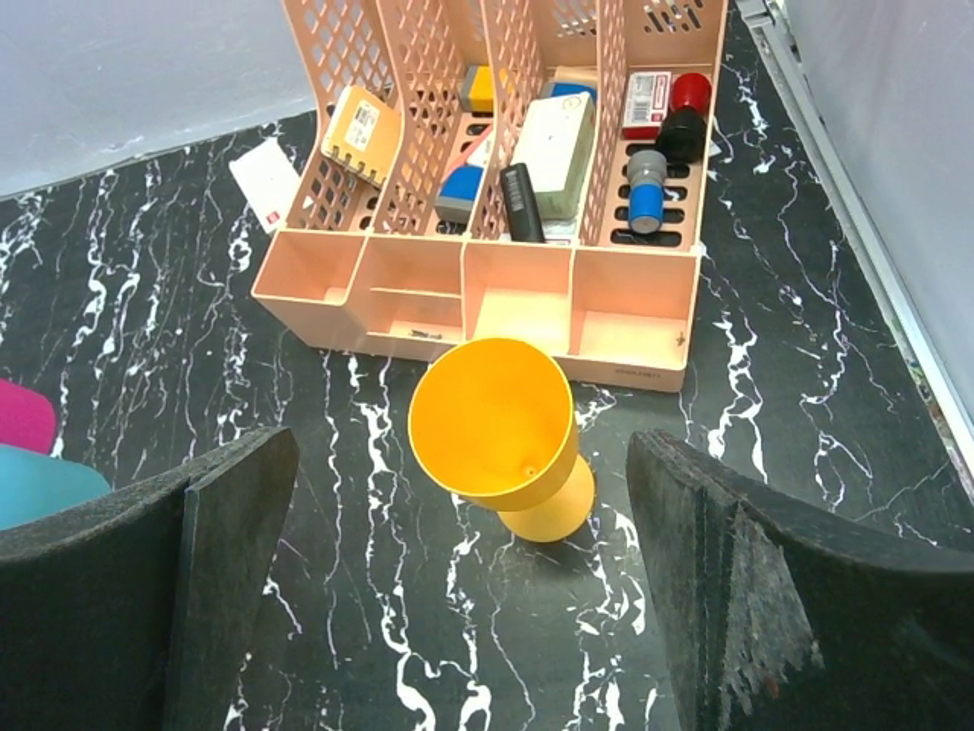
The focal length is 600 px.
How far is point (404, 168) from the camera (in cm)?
50.3
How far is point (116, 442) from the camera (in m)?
0.541
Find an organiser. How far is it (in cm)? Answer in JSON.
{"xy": [362, 273], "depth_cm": 45.1}
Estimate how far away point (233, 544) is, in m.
0.114
